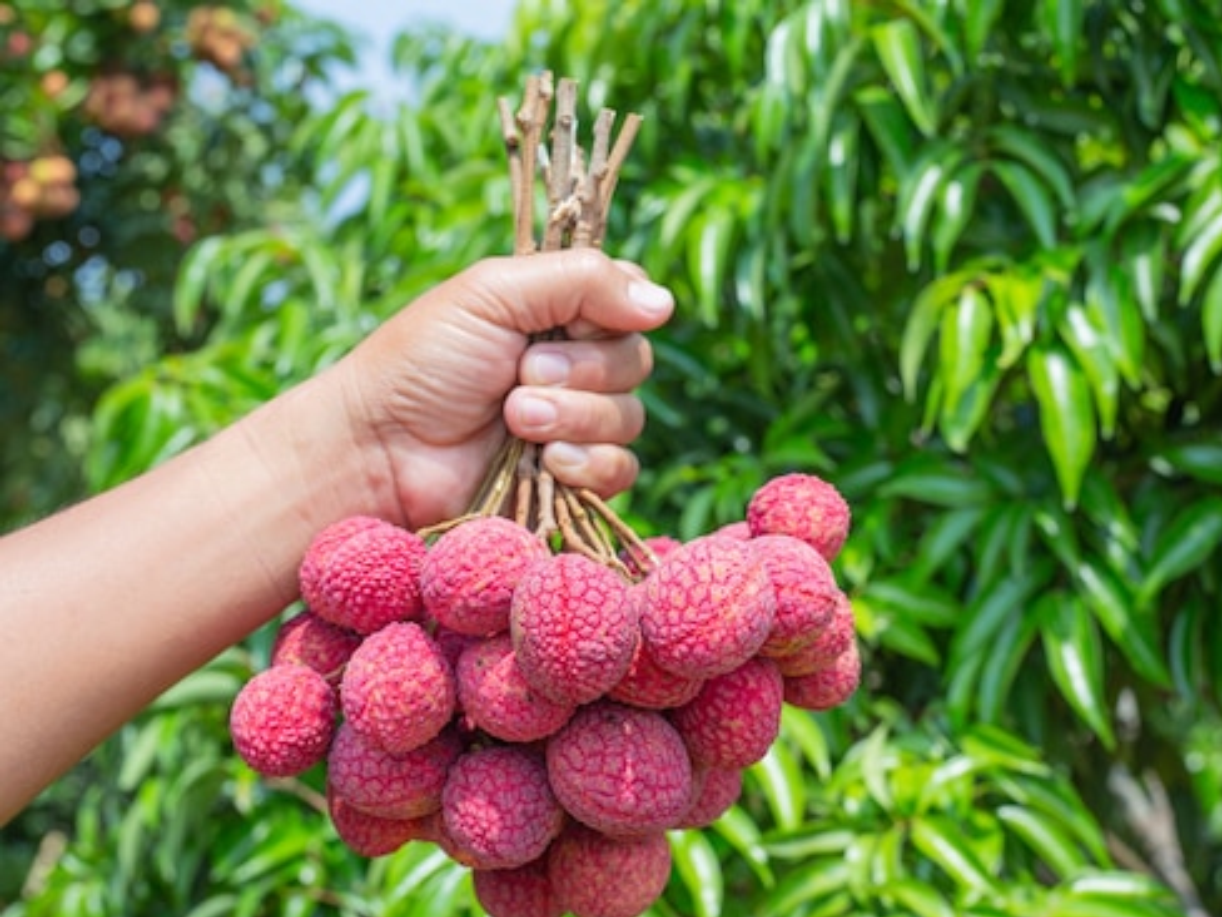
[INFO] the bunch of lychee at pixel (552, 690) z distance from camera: 61.5 centimetres
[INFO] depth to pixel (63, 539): 74.5 centimetres
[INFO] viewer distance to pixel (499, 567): 63.2 centimetres
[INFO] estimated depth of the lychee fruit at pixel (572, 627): 60.5 centimetres
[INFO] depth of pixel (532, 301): 72.2 centimetres
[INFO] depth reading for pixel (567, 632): 60.5 centimetres
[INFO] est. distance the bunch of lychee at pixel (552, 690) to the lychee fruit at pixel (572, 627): 2.0 centimetres
